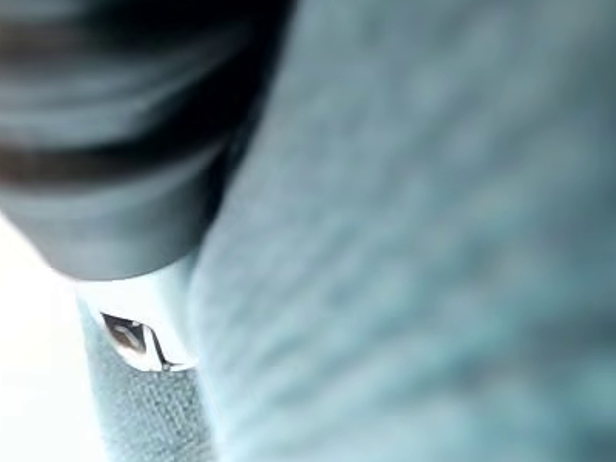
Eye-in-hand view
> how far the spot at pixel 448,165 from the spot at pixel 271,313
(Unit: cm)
2.8 cm
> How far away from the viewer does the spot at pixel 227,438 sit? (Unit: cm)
6.7 cm
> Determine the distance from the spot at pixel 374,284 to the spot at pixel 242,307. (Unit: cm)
2.4 cm
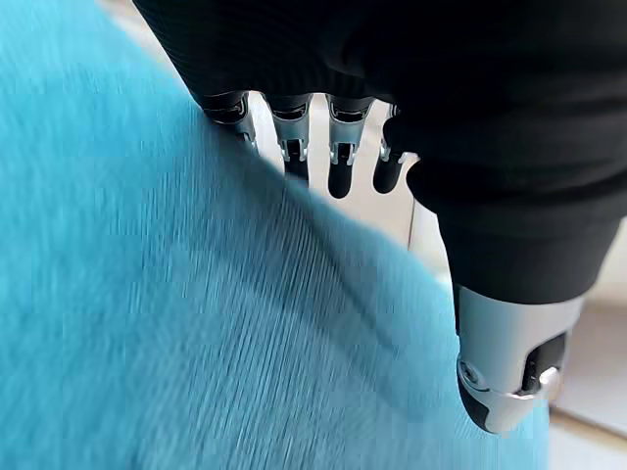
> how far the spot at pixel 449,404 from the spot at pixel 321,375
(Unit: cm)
5.3 cm
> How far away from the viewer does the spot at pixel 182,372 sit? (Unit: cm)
9.0 cm
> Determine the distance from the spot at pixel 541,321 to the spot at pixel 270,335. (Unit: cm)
7.6 cm
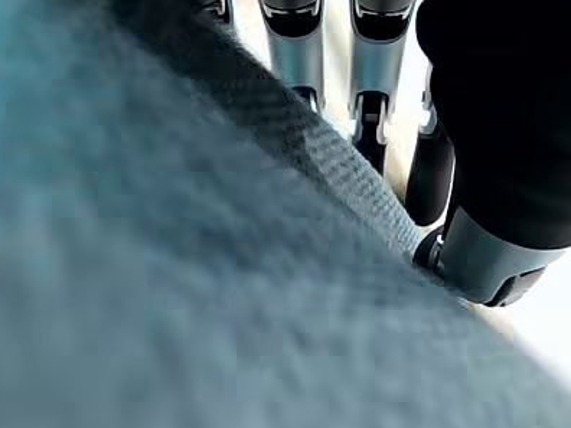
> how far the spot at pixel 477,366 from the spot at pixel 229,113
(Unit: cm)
5.7 cm
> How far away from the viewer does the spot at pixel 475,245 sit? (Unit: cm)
8.2 cm
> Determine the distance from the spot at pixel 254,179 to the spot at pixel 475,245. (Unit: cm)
4.4 cm
